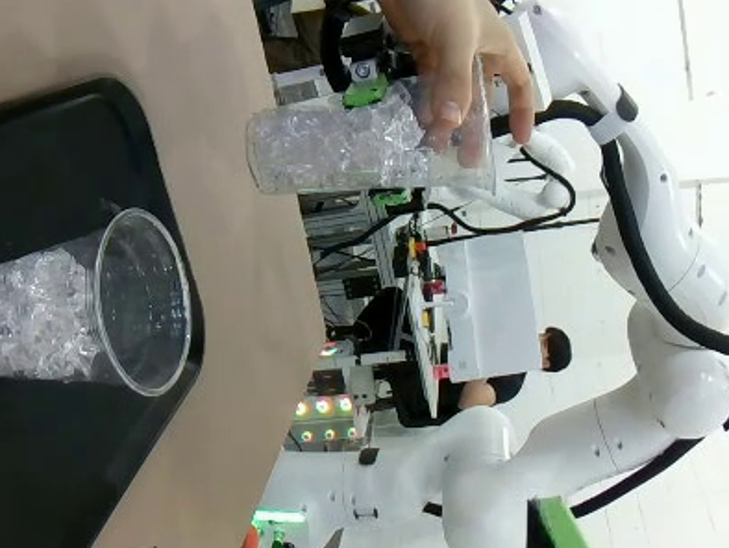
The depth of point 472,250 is 281.4 centimeters.
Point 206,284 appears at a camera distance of 63.2 centimeters.
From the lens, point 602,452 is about 79.0 centimeters away.
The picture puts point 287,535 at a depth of 92.1 centimeters.
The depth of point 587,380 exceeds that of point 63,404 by 387.4 centimeters.
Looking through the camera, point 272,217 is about 85.0 centimeters away.
